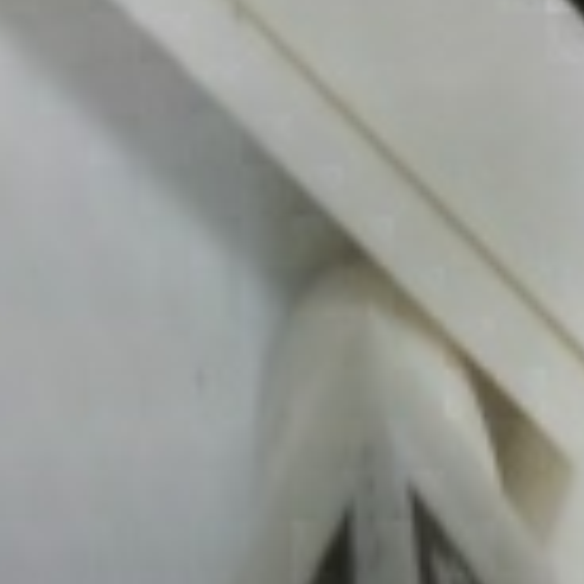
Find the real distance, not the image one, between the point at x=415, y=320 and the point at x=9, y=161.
Around 6.2 centimeters
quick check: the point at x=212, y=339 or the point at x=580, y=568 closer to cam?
The point at x=580, y=568
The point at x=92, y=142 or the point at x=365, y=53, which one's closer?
The point at x=365, y=53
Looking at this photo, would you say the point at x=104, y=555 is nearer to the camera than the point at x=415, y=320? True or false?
False
